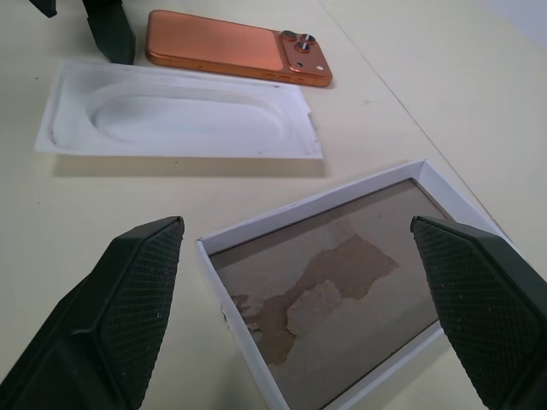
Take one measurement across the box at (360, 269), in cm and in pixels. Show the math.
Real span: about 10.3 cm
Edges: (323, 193), (406, 362)
Span in the image = sqrt((406 - 323)^2 + (362 - 193)^2) = 188 px
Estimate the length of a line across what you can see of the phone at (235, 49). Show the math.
Real span: about 16.1 cm
Edges: (147, 35), (326, 64)
Span in the image = sqrt((326 - 147)^2 + (64 - 35)^2) = 181 px
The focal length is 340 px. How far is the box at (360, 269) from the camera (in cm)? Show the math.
Depth = focal length * real span / span in the image = 340 * 10.3 / 188 = 18.6 cm
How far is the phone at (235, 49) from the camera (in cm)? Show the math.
Depth = focal length * real span / span in the image = 340 * 16.1 / 181 = 30.2 cm
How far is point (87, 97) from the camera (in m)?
0.227
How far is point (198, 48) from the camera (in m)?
0.281
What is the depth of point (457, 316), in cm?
7.7
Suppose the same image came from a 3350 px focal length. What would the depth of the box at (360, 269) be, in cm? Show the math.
Depth = focal length * real span / span in the image = 3350 * 10.3 / 188 = 183.5 cm
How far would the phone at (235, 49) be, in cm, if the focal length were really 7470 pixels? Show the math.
Depth = focal length * real span / span in the image = 7470 * 16.1 / 181 = 664.5 cm
